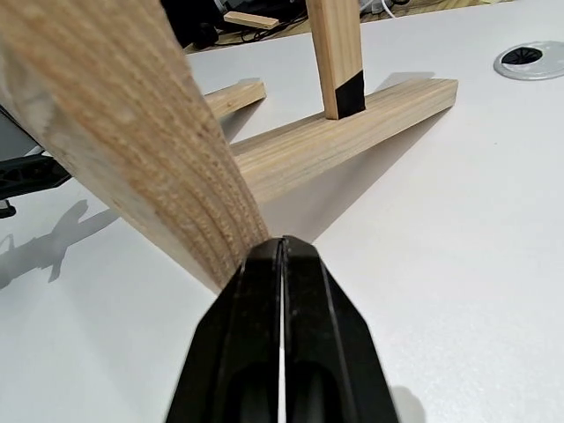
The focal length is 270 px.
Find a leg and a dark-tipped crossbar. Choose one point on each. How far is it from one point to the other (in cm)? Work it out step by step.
Leg: at (343, 140), depth: about 15.6 cm
Dark-tipped crossbar: at (336, 53), depth: about 14.5 cm
Offset in the image plane: about 4.4 cm
Depth offset = 15.6 - 14.5 = 1.1 cm
Distance = sqrt(offset in the image plane^2 + depth offset^2) = sqrt(4.4^2 + 1.1^2) = 4.5 cm
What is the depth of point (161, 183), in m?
0.072
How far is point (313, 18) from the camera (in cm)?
13.9
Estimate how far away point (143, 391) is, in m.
0.161
